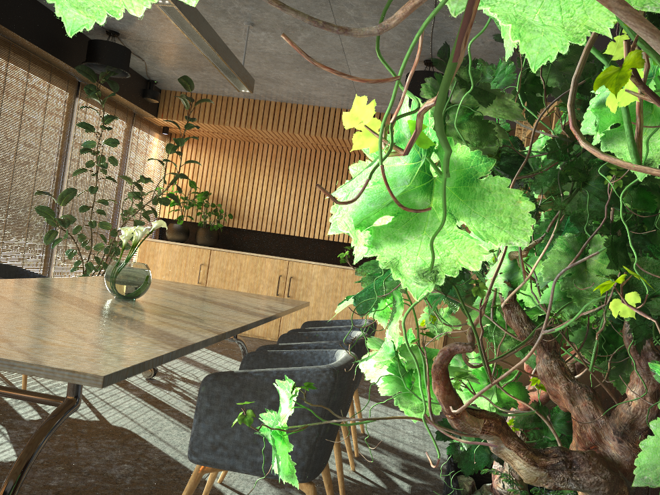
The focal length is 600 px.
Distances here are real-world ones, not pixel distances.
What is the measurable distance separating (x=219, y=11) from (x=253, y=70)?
1.72 metres

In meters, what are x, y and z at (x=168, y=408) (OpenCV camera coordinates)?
(-1.30, 1.29, 4.79)

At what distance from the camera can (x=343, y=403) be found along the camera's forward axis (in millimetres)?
2670

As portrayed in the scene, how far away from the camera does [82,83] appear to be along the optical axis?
23.8 feet

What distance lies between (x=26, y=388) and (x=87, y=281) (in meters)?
0.94

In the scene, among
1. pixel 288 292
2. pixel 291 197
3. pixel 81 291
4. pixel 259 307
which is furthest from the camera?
pixel 291 197

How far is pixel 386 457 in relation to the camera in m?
4.34

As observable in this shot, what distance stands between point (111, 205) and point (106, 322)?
6.20 m

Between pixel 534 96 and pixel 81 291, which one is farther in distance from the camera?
pixel 81 291

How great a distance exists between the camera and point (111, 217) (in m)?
8.40

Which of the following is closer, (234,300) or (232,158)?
(234,300)

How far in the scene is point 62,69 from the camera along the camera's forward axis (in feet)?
22.2

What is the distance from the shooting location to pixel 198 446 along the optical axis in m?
2.56

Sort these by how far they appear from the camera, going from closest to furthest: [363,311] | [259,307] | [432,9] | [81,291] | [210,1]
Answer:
[363,311]
[81,291]
[259,307]
[432,9]
[210,1]

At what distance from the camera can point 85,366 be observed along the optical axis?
6.30ft

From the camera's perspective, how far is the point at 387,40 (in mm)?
5655

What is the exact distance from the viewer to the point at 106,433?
13.2 feet

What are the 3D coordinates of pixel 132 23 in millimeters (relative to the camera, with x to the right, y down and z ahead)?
(-2052, -2321, 6181)

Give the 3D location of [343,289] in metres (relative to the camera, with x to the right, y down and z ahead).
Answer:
(0.21, 0.62, 8.93)

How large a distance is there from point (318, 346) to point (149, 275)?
1.26 m

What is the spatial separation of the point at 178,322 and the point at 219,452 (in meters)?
0.86

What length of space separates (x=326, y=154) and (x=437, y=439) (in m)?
8.58

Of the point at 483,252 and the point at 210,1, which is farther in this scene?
the point at 210,1
